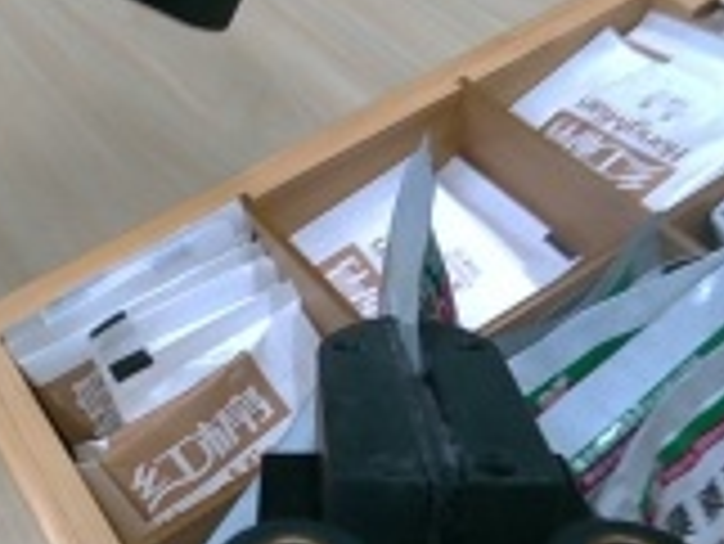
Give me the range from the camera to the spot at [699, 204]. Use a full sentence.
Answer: From where the picture was taken, the spot at [699, 204] is about 23.0cm away.
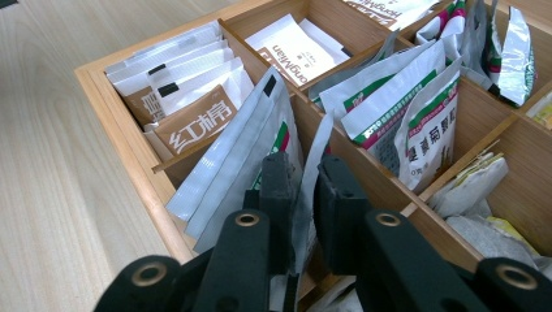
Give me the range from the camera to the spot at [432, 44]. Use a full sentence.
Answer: From where the picture was taken, the spot at [432, 44] is about 12.9cm away.
